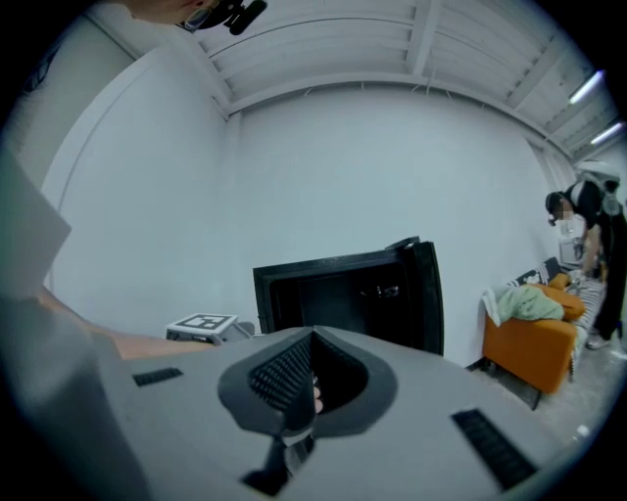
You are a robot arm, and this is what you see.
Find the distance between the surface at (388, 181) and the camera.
88.2 centimetres

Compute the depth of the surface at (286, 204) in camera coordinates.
95.0 centimetres

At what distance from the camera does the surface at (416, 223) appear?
83.2 centimetres

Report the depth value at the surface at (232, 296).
92.1 centimetres

